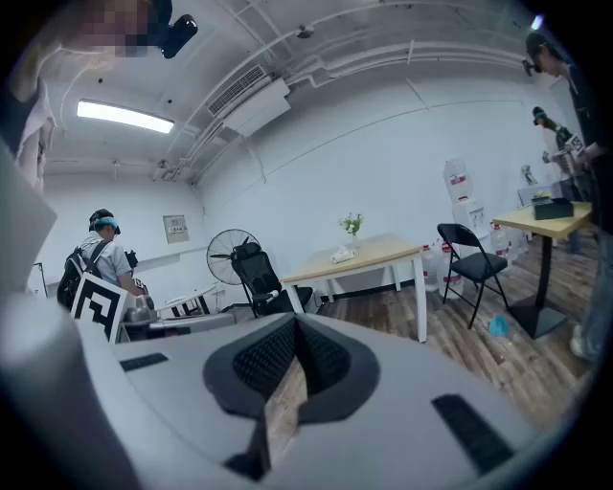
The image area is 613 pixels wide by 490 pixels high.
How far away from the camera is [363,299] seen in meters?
1.702

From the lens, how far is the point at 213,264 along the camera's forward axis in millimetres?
1680

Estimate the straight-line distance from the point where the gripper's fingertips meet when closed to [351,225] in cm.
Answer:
119.6

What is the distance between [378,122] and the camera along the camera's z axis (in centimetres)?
137.4

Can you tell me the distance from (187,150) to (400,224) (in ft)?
11.372

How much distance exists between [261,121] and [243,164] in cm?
79.8

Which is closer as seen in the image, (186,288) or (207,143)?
(207,143)

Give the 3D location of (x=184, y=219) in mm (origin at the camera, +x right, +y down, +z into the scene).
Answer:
(-2329, -492, 2411)

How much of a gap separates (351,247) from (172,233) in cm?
298.5

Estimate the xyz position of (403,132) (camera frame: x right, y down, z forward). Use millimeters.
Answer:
(1260, -1372, 1285)

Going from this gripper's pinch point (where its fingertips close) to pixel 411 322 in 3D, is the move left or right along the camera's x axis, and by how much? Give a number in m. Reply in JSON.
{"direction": "right", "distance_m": 0.971}

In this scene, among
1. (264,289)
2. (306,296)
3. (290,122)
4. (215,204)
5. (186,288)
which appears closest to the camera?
(306,296)

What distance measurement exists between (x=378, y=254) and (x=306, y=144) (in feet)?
5.800

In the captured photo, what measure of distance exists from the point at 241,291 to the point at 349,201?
2441mm

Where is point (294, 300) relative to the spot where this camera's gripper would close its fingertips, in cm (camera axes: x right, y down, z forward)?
(-4.4, 38.8, 98.6)

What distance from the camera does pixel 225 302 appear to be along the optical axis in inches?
108.78

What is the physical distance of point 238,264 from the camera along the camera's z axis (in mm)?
1464

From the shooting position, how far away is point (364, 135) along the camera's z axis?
4.868ft

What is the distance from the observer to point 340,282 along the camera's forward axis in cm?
189.1

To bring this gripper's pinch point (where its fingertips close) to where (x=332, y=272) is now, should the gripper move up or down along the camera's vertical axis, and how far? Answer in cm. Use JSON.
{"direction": "down", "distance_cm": 12.8}

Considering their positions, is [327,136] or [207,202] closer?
[327,136]

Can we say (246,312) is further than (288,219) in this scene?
Yes

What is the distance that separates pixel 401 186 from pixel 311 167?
1.167 meters

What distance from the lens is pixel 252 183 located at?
7.270ft

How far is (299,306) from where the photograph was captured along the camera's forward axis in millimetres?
1104

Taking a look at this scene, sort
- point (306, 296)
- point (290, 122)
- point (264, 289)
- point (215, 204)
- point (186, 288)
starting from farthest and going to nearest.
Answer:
point (215, 204) → point (186, 288) → point (290, 122) → point (264, 289) → point (306, 296)

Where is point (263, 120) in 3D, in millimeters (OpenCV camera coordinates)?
(-534, -1791, 1670)
